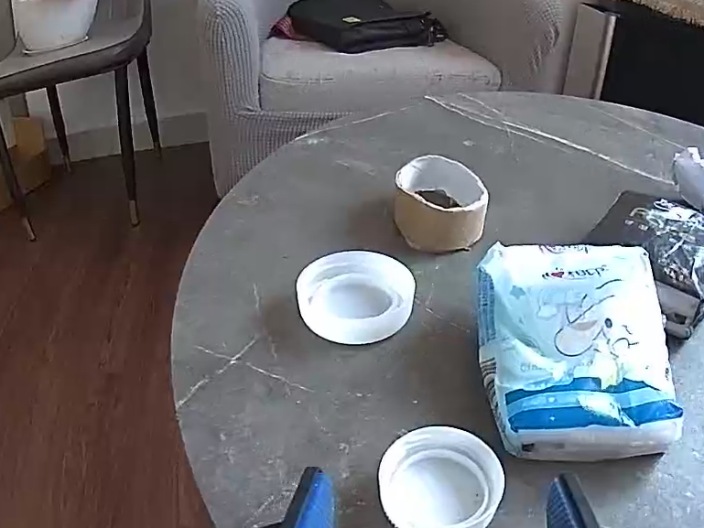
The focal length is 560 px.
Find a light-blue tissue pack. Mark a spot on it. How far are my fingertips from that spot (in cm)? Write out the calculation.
Where the fingertips would meet: pixel (435, 487), depth ≈ 13.1 cm
Light-blue tissue pack: pixel (571, 339), depth ≈ 16.0 cm
Ahead = object depth − fingertip depth = 16.0 − 13.1 = 2.9 cm
Right of the fingertips ≈ 3.9 cm
Down from the fingertips ≈ -3.5 cm
Total distance = √(ahead² + right² + down²) = √(2.9² + 3.9² + (-3.5)²) = 6.0 cm
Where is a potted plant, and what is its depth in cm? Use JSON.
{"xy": [58, 1], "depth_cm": 85.5}
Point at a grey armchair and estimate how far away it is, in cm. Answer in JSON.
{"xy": [271, 91], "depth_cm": 92.7}
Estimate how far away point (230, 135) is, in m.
0.966
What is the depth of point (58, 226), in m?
1.168
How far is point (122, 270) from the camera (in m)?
1.049
